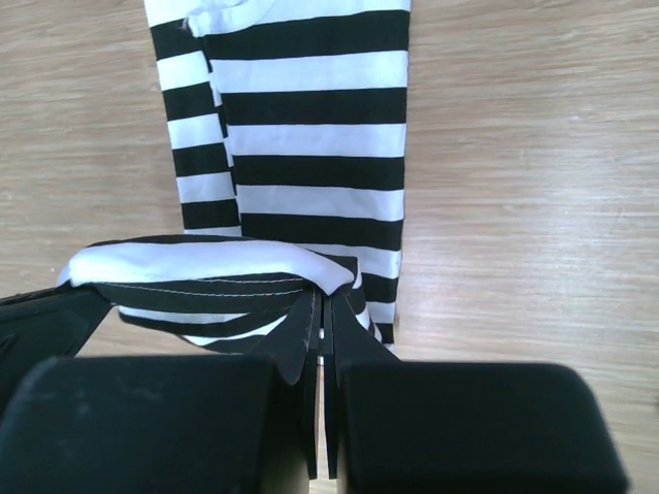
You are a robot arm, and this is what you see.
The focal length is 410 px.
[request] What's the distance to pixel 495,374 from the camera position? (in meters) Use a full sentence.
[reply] Pixel 495,374 appears at a camera distance of 0.034 m.
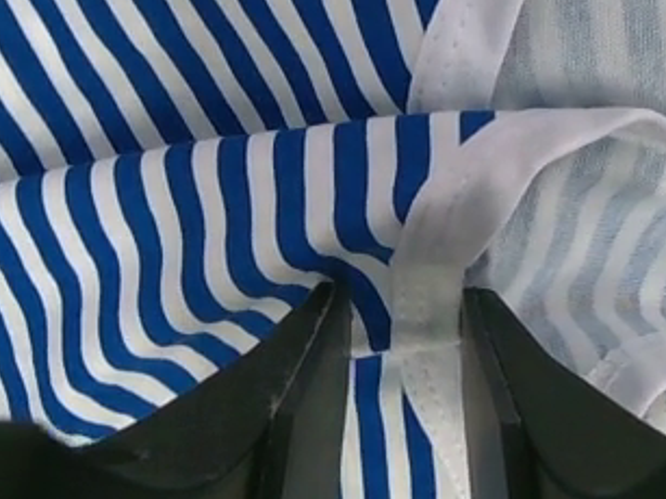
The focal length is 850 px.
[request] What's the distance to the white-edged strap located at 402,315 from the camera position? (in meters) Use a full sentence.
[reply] The white-edged strap located at 402,315 appears at a camera distance of 0.146 m.
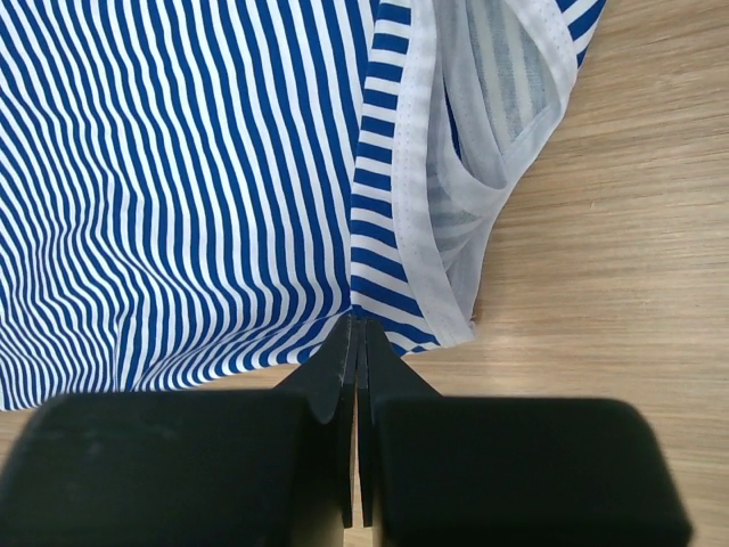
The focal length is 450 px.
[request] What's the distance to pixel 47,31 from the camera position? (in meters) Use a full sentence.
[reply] Pixel 47,31 appears at a camera distance of 0.227 m.
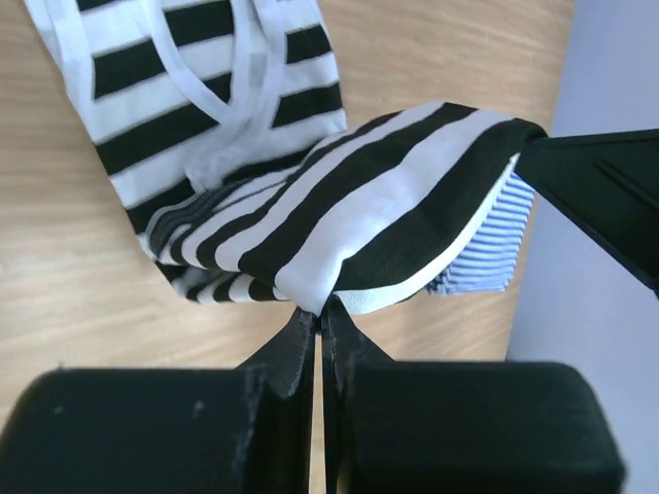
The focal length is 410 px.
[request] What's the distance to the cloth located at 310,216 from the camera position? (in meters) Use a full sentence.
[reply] The cloth located at 310,216 appears at a camera distance of 0.146 m.
